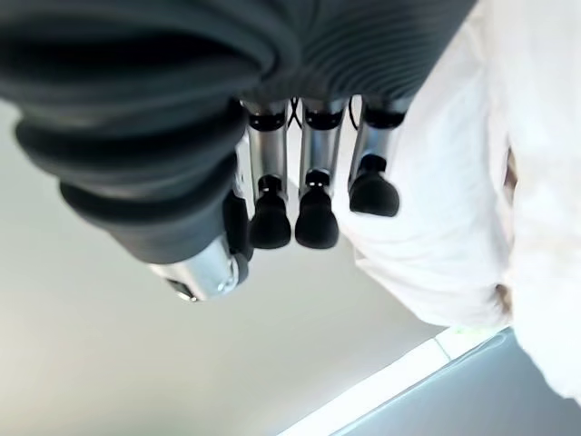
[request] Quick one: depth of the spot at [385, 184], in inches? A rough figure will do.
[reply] 5 in
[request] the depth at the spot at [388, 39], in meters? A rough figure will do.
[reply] 0.06 m
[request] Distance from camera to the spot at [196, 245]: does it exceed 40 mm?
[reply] Yes
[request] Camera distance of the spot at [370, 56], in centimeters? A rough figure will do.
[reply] 7 cm
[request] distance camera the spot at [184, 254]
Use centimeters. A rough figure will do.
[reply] 9 cm
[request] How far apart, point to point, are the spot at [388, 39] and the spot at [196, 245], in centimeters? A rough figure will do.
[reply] 7 cm
